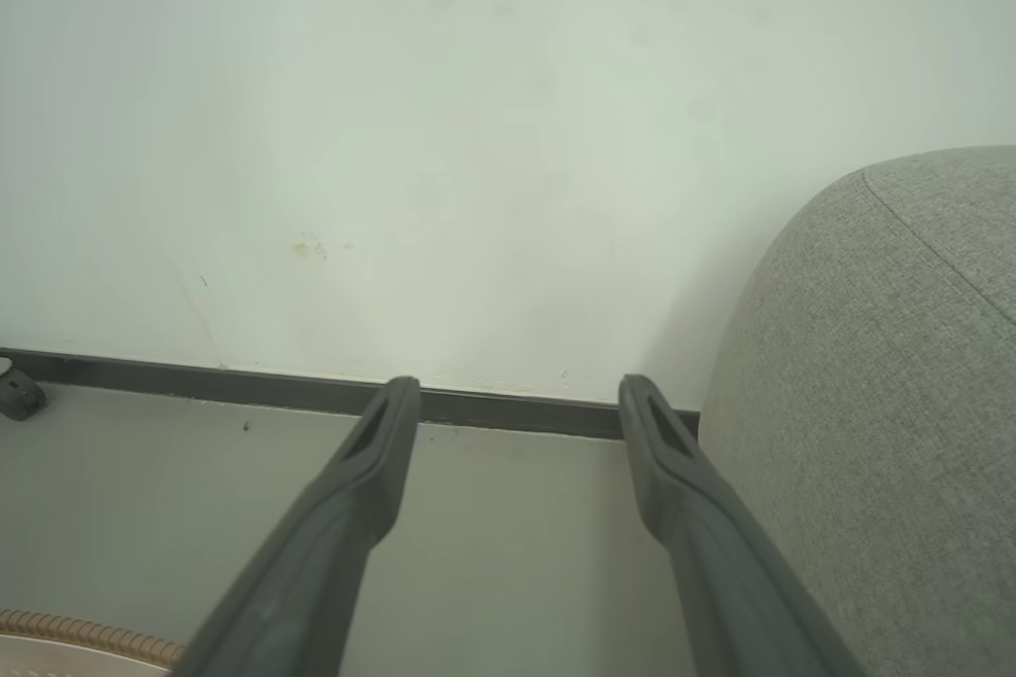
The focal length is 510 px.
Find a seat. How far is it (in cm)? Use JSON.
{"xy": [959, 430], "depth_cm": 14.4}
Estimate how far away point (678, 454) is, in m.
0.088
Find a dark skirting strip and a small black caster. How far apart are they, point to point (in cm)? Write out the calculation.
Dark skirting strip: pixel (189, 381), depth ≈ 57.0 cm
Small black caster: pixel (14, 392), depth ≈ 55.0 cm
Offset in the image plane ≈ 19.9 cm
Depth offset = 57.0 - 55.0 = 2.0 cm
Distance = √(offset in the image plane² + depth offset²) = √(19.9² + 2.0²) = 20.0 cm
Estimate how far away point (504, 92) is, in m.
0.331
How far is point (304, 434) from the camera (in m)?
0.538
